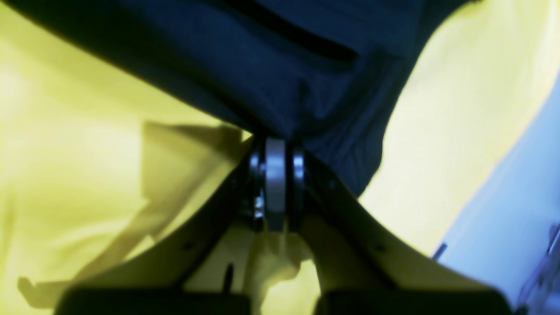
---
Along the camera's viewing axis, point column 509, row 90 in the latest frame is 199 millimeters out.
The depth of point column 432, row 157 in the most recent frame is 173 millimeters.
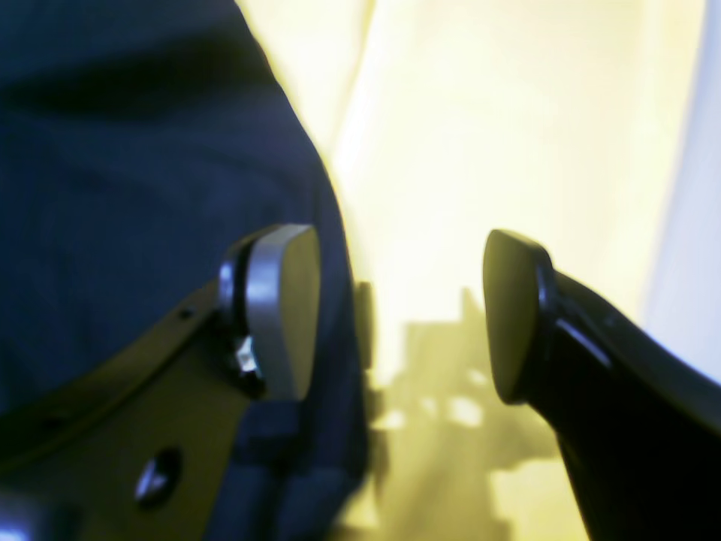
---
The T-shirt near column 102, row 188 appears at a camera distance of 208 millimeters.
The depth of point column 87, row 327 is 202 millimeters.
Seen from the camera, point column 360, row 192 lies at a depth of 228 millimeters.
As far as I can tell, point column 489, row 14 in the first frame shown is 157 millimeters from the camera.
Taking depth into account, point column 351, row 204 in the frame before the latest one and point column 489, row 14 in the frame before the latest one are 182 millimeters apart.
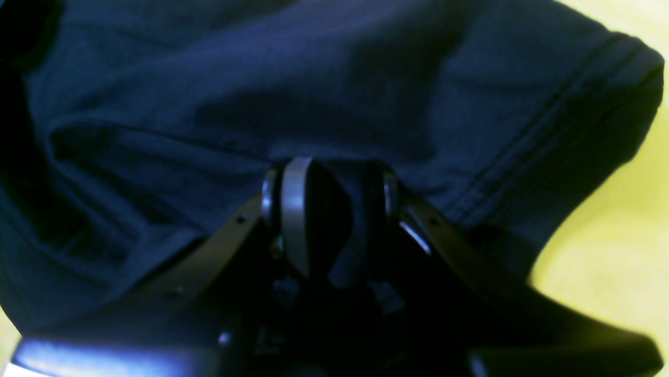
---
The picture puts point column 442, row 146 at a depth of 112 millimeters.
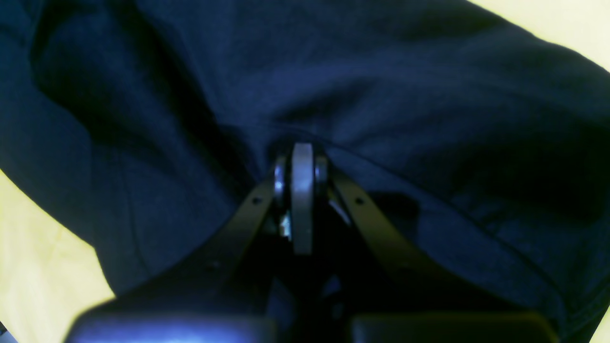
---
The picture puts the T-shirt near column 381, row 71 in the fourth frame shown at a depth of 120 millimeters.
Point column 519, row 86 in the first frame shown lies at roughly 205 millimeters from the camera.
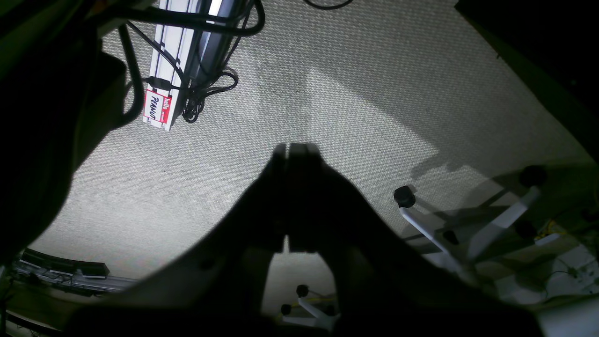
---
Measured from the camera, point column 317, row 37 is 517 millimeters away.
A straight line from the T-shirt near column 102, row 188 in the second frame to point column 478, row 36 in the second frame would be 225 millimeters long.
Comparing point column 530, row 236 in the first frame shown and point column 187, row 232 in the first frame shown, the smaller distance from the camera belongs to point column 187, row 232 in the first frame shown.
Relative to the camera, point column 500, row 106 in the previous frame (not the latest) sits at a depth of 116 millimeters.
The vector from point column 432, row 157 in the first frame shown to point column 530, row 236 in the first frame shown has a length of 412 millimeters.
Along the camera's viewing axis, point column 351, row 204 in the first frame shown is 73 millimeters out.
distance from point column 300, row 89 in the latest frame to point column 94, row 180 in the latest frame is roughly 689 millimeters
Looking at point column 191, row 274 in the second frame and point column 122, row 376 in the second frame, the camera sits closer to point column 122, row 376 in the second frame.
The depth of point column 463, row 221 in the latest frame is 958 millimeters.
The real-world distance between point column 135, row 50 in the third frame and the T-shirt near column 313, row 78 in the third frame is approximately 97 millimeters.
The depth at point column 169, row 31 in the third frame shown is 136 millimeters.
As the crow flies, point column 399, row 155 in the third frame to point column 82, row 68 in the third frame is 162 millimeters.
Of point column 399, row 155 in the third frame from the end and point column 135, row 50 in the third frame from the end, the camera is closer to point column 399, row 155 in the third frame from the end.
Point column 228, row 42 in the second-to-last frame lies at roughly 128 millimeters from the camera.
